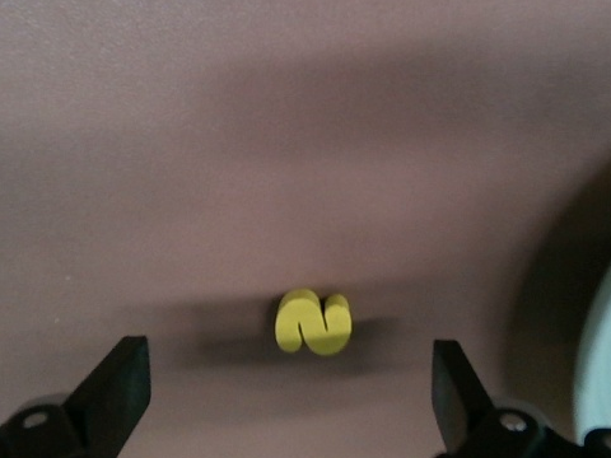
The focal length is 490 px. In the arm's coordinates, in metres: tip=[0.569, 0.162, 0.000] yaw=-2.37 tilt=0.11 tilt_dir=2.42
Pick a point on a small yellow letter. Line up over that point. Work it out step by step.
Small yellow letter: at (326, 330)
Going straight down, the gripper lands at: (295, 351)
Offset right in the picture ≈ 0.010 m
Offset up in the picture ≈ 0.009 m
Picture right, in the arm's axes = (cos(yaw), sin(yaw)) = (cos(-2.37), sin(-2.37)) = (-0.717, -0.697)
Picture up, in the arm's axes = (-sin(yaw), cos(yaw)) = (0.697, -0.717)
Move = offset right · picture right + offset up · picture up = 0.010 · (-0.717, -0.697) + 0.009 · (0.697, -0.717) = (-0.001, -0.013) m
Goal = tip + move = (0.569, 0.162) + (-0.001, -0.013) = (0.568, 0.149) m
Length of the move = √((-0.001)² + (-0.013)²) = 0.013 m
Lined up before moving (within 0.02 m)? 0.013 < 0.02, so yes
